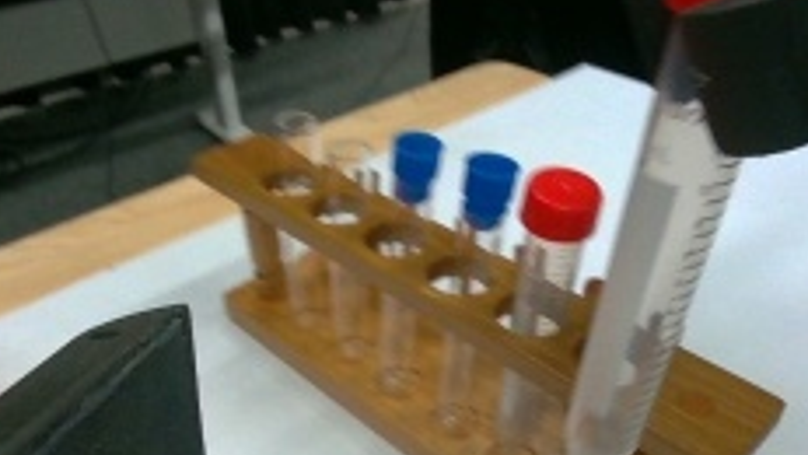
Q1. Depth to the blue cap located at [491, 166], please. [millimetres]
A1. 223 millimetres

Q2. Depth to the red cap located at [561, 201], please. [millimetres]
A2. 197 millimetres

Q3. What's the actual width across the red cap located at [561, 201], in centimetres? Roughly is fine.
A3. 2 centimetres

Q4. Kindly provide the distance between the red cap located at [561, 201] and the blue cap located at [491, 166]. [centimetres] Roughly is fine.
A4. 3 centimetres

